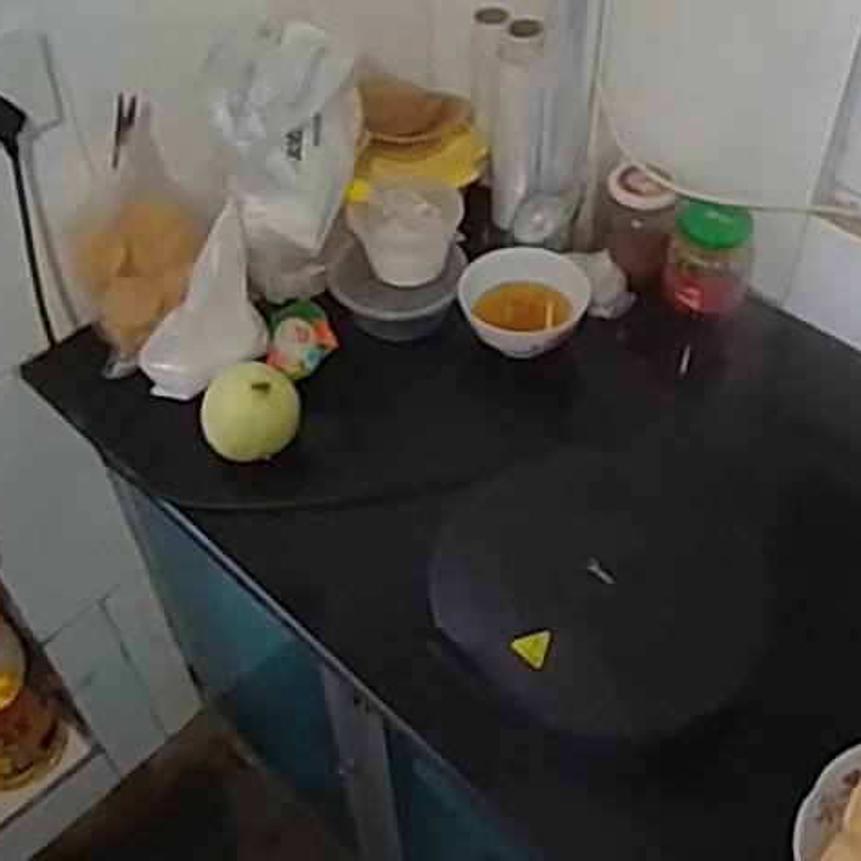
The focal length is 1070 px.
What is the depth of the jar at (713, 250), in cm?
107.9
